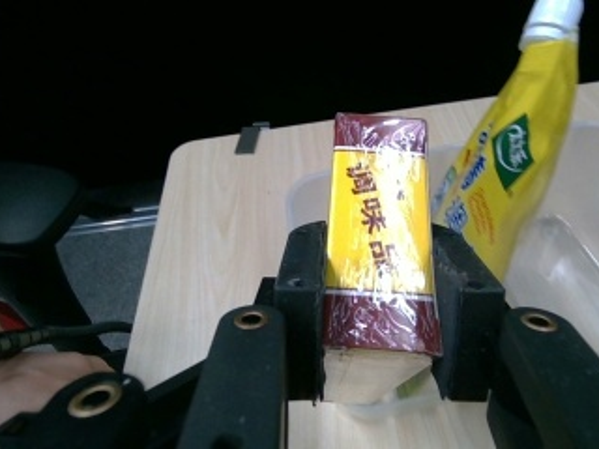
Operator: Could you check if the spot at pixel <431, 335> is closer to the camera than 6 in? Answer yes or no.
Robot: yes
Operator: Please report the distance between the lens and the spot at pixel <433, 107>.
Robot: around 17.7 in
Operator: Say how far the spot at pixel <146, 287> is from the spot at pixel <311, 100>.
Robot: around 26.6 in
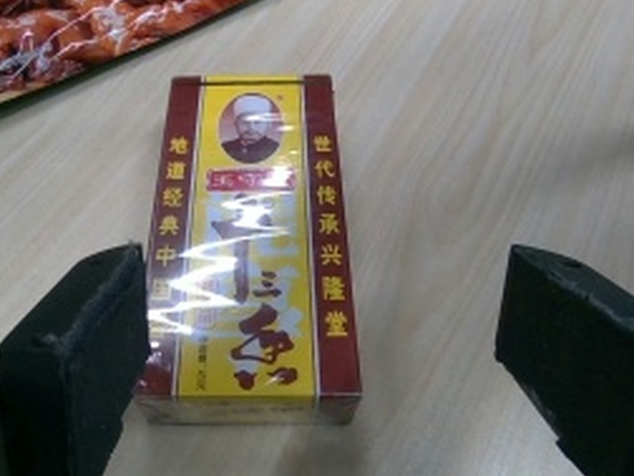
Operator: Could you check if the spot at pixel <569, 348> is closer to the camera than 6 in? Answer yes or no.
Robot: yes
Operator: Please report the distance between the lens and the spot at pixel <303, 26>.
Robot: around 10.1 in
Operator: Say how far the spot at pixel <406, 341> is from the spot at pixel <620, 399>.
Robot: around 3.9 in
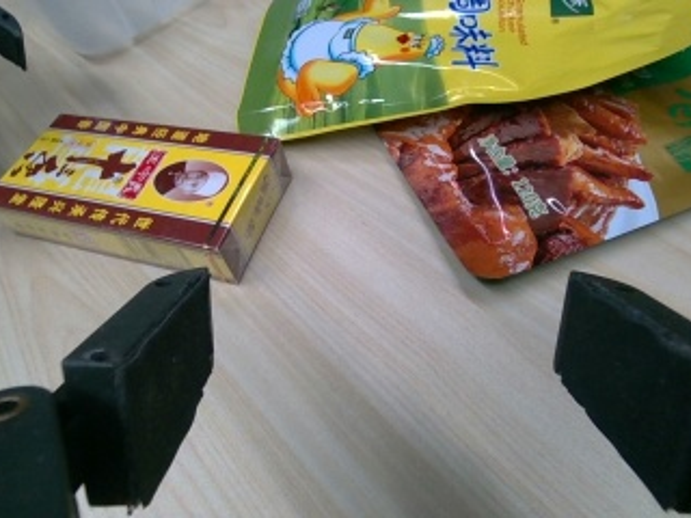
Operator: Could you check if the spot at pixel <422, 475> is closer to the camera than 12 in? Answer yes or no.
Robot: yes
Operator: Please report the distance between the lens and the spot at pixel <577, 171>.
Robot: around 7.1 in
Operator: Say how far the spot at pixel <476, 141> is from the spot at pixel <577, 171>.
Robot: around 1.6 in
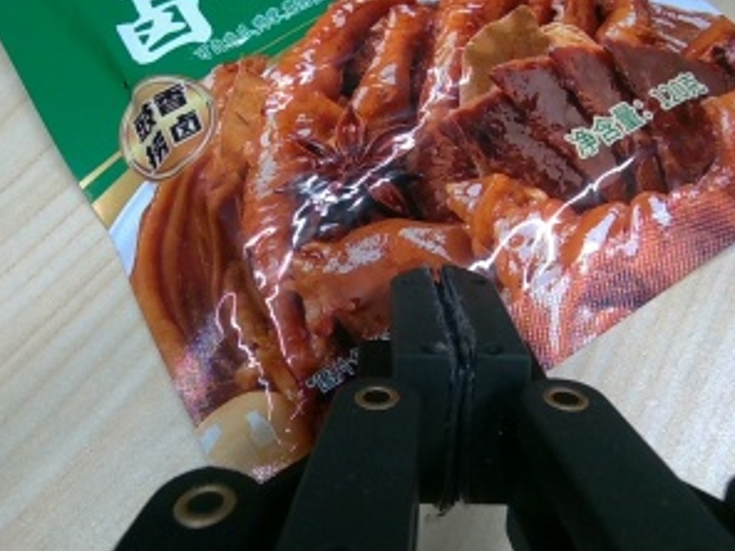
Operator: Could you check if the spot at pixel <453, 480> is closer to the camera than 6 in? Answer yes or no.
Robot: yes
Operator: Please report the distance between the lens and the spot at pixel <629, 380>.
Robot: around 4.2 in
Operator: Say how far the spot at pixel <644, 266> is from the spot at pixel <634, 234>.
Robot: around 0.3 in
